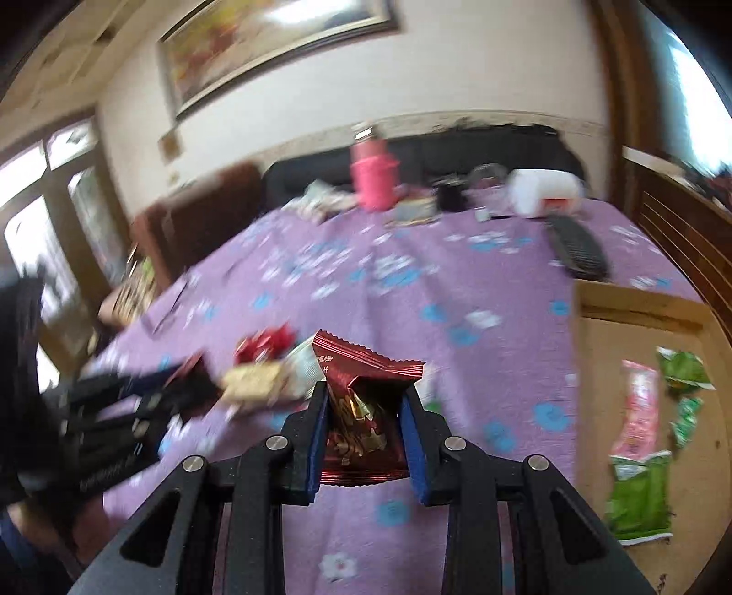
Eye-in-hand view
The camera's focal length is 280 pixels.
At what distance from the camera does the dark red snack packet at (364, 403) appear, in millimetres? roughly 104 millimetres
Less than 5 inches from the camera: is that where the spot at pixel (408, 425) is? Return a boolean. true
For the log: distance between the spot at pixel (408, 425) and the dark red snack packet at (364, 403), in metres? roughly 0.020 metres
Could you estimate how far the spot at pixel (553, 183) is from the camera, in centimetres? roughly 34.1 centimetres
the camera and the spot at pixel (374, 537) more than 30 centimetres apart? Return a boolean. false
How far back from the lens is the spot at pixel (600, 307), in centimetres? roughly 19.6 centimetres
